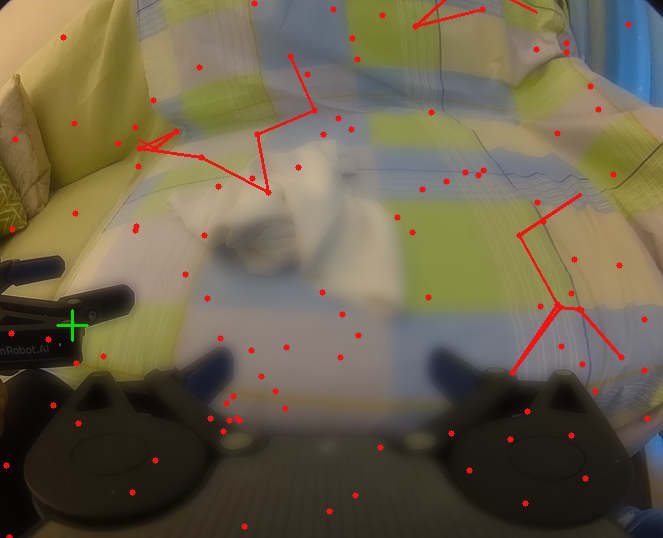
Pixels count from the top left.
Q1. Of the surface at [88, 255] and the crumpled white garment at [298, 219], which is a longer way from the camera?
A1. The surface at [88, 255]

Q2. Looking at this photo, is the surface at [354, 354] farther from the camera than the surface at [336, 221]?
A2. No

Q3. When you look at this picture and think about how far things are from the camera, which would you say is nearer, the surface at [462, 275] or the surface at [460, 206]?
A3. The surface at [462, 275]

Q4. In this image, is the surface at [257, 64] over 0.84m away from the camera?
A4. No

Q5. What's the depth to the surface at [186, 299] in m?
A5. 0.253m

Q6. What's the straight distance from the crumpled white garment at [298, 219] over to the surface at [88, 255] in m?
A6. 0.334m

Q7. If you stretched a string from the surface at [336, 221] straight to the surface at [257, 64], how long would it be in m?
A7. 0.410m

